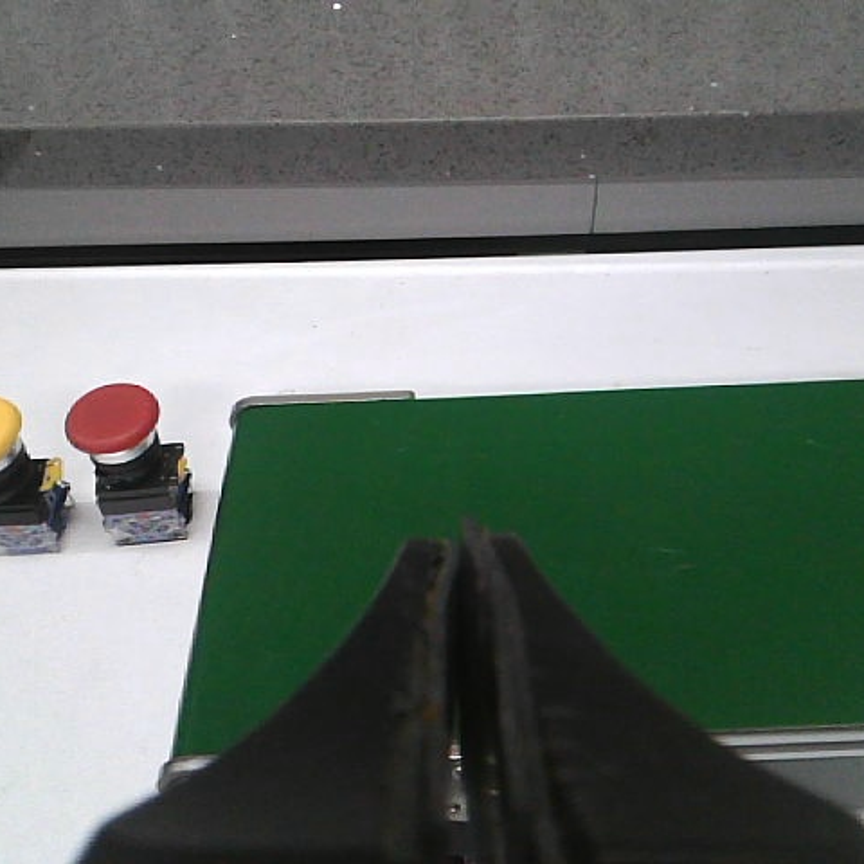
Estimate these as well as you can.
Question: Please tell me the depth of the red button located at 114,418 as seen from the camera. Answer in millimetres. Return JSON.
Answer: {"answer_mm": 374}

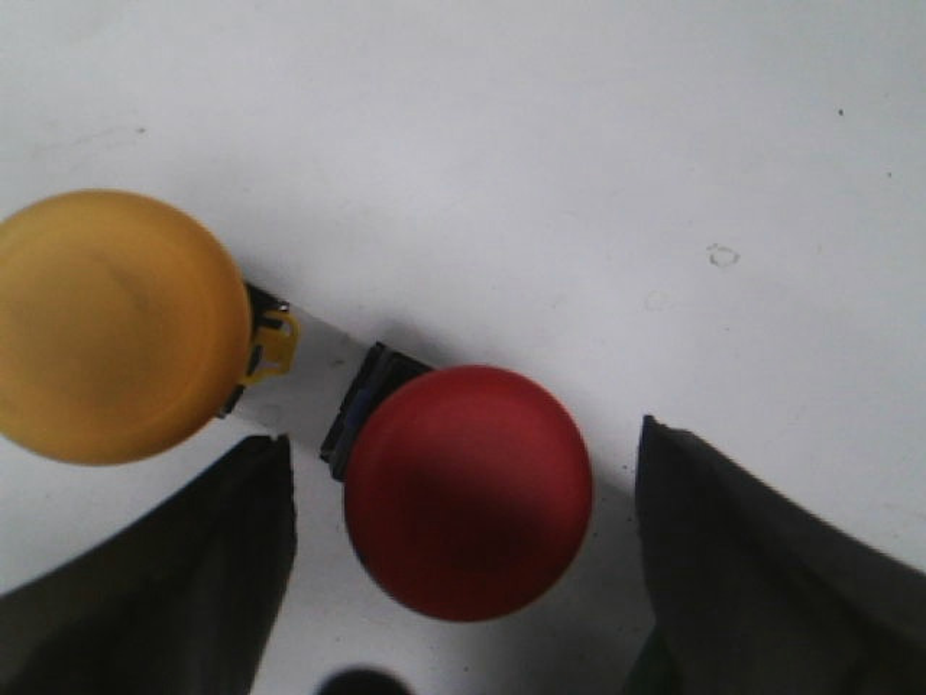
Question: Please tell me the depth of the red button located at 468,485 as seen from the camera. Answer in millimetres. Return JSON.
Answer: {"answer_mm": 107}

